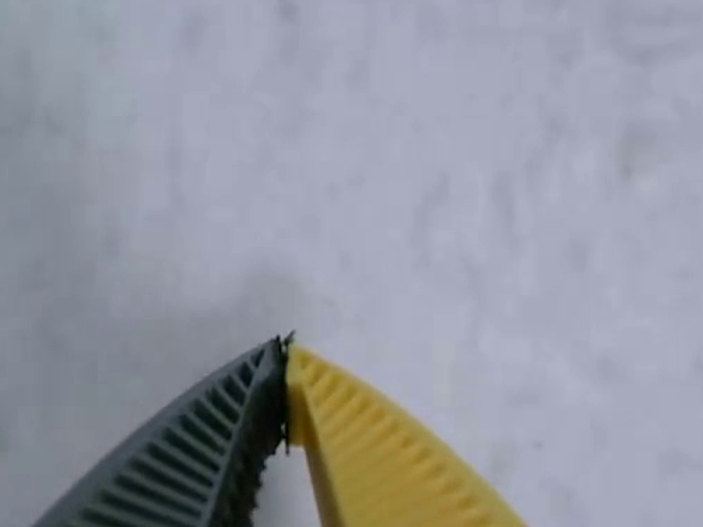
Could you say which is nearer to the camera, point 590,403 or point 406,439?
point 406,439

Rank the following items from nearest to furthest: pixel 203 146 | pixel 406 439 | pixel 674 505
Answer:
1. pixel 406 439
2. pixel 674 505
3. pixel 203 146

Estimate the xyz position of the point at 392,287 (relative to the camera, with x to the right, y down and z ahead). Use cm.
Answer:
(0.9, 0.5, 14.2)

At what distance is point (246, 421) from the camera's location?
0.10 m

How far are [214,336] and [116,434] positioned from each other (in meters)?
0.03

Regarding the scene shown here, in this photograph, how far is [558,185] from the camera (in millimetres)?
141

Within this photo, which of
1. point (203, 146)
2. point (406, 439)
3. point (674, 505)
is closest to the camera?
point (406, 439)

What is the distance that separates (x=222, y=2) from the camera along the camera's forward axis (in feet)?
0.51

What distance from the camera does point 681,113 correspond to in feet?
0.46

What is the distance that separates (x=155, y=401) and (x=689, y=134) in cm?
13.2

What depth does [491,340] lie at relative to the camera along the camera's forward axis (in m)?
0.14

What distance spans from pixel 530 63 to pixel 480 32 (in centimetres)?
1.4

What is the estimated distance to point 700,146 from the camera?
0.14m

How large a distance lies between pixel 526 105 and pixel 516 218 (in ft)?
0.09

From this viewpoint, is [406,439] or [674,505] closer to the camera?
[406,439]

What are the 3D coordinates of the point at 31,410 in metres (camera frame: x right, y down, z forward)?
(-0.075, 0.035, 0.147)

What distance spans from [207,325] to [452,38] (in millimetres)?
88

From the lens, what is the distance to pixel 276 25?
153 millimetres

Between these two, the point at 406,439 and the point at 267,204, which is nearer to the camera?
the point at 406,439

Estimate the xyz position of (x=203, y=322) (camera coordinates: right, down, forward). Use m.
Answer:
(-0.034, 0.014, 0.145)

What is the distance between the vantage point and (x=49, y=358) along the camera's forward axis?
5.82 inches

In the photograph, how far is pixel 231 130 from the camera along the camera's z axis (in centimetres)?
15.1
